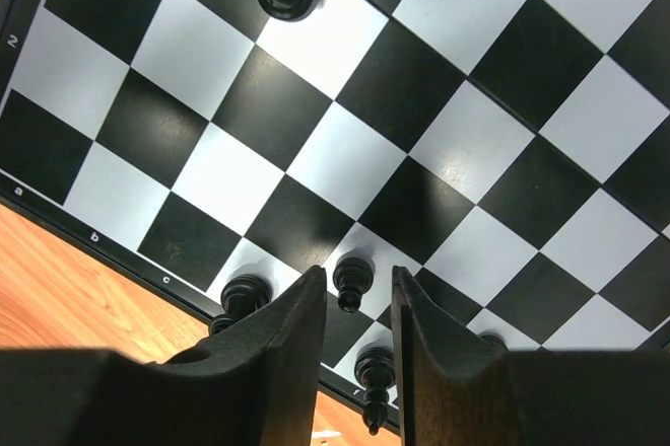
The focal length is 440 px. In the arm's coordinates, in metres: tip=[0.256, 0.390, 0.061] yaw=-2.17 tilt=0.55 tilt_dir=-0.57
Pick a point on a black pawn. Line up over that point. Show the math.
Black pawn: pixel (352, 281)
Where the gripper would land: (361, 252)
Error right in the image ≈ -0.003 m
Error up in the image ≈ -0.010 m
Image right, in the arm's axes = (cos(yaw), sin(yaw)) = (cos(-2.17), sin(-2.17)) = (-0.564, -0.826)
Image up, in the arm's axes = (-sin(yaw), cos(yaw)) = (0.826, -0.564)
Move = error right × image right + error up × image up = -0.003 × (-0.564, -0.826) + (-0.010) × (0.826, -0.564) = (-0.007, 0.008) m
Goal = tip + move = (0.256, 0.390) + (-0.007, 0.008) = (0.249, 0.398) m
Length of the move = √((-0.007)² + 0.008²) = 0.011 m
Lined up before moving (within 0.02 m)? 0.011 < 0.02, so yes
